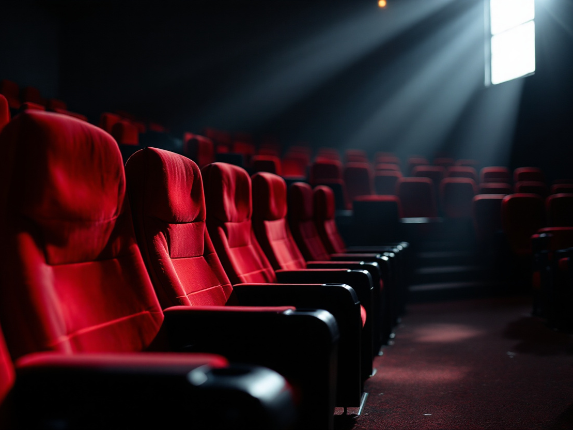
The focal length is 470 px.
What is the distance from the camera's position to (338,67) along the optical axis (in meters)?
8.28

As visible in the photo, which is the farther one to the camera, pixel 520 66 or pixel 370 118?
pixel 370 118

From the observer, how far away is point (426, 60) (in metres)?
7.98

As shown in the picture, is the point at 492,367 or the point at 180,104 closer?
the point at 492,367

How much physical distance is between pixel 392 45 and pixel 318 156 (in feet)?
9.19

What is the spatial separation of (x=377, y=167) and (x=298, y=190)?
358cm

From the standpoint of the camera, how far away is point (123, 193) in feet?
3.17

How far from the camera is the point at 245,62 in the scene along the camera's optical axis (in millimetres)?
8145

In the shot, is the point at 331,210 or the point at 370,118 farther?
the point at 370,118

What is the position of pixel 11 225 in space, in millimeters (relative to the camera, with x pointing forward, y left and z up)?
(704, 412, -16)

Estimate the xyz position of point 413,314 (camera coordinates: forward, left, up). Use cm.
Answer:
(323, -86, -67)

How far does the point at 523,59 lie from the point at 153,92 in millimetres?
5597

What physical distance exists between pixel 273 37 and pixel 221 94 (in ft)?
4.30

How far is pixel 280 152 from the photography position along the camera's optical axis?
7734 mm

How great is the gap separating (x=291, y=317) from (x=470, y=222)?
364cm

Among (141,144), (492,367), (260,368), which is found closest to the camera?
(260,368)

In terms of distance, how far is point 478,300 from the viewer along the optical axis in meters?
3.74

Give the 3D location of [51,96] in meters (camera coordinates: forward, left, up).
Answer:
(7.31, 3.64, 1.83)

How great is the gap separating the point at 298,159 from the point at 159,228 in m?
5.26

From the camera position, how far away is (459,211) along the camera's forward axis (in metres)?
4.54

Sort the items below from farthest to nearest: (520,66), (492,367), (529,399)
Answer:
(520,66) → (492,367) → (529,399)

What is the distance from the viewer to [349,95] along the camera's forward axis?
27.3 ft

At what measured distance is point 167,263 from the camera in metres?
1.11
